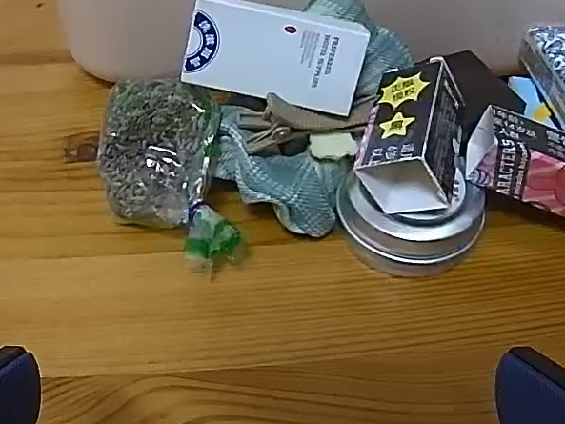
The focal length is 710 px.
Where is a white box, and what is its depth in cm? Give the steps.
Location: (276, 50)
Edges: (188, 35), (360, 72)
Size in pixels = √((360 − 188)² + (72 − 35)²) = 176 px
True size ≈ 5.9 cm
Distance from the camera = focal length × true size / size in pixels = 710 × 5.9 / 176 = 23.8 cm
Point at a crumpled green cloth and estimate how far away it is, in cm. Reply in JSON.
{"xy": [319, 169], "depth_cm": 24.9}
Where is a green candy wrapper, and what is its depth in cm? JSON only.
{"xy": [211, 237], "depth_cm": 22.6}
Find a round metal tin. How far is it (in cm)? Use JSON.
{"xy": [410, 227], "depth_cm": 23.3}
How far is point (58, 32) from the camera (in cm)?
34.6
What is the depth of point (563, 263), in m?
0.25
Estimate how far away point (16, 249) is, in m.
0.25
